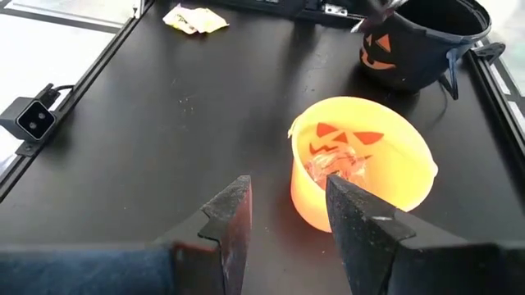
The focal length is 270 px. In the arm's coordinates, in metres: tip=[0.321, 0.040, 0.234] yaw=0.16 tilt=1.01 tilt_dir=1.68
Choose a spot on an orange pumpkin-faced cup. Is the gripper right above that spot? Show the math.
Orange pumpkin-faced cup: at (343, 121)
Going straight down, the gripper lands at: (255, 289)
Gap right in the image ≈ 0.102 m
Gap up in the image ≈ 0.177 m
Image right, in the arm's axes = (cos(yaw), sin(yaw)) = (cos(0.16), sin(0.16)) = (0.987, 0.159)
Image up, in the arm's axes = (-sin(yaw), cos(yaw)) = (-0.159, 0.987)
Move = gap right · image right + gap up · image up = 0.102 · (0.987, 0.159) + 0.177 · (-0.159, 0.987) = (0.073, 0.191) m
New position = tip + move = (0.321, 0.040) + (0.073, 0.191) = (0.394, 0.231) m
Length of the move = √(0.073² + 0.191²) = 0.204 m
Lined up (within 0.02 m)? 0.204 ≥ 0.02, so no
